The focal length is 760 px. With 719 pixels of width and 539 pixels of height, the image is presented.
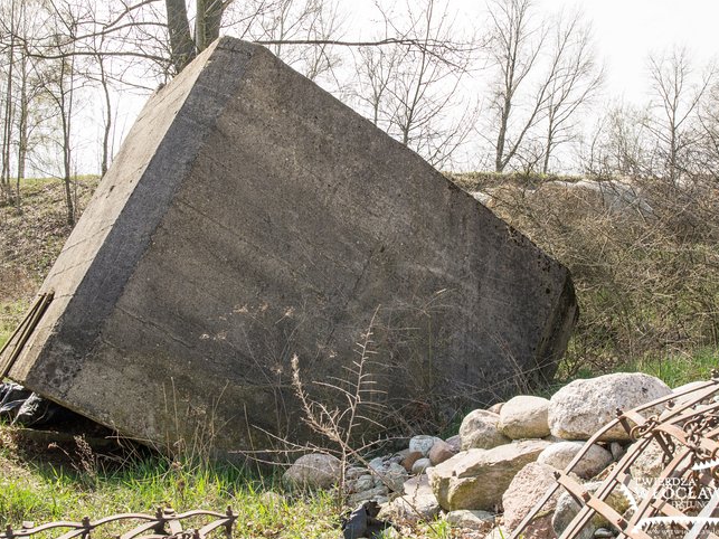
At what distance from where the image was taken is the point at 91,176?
18.0 m

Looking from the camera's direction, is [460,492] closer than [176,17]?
Yes

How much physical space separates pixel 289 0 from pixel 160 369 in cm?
772

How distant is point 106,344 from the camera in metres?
4.01

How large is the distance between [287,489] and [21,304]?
7.61 meters

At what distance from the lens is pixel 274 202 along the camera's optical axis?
457 centimetres

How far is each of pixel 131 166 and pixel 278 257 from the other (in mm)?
1144

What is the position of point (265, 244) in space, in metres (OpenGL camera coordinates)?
(-0.56, 0.15, -4.51)

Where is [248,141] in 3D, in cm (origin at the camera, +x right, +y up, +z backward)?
(-67, 77, -454)

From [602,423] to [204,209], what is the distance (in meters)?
2.46

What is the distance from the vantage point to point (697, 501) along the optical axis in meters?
1.72

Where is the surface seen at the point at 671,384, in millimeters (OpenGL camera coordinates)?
(1923, -706, -4683)

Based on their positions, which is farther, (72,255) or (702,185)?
(702,185)

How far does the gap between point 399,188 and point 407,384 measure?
1275mm

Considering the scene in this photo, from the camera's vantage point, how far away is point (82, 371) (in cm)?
393

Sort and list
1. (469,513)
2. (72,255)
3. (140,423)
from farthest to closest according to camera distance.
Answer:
(72,255)
(140,423)
(469,513)

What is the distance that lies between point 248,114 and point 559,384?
9.69 ft

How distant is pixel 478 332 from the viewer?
523 centimetres

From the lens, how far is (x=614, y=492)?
2.64 m

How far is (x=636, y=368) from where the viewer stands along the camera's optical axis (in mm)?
5304

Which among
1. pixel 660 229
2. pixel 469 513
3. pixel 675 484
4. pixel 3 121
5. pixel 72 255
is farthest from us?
pixel 3 121

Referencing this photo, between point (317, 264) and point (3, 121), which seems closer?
point (317, 264)

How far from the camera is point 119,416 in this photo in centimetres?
401
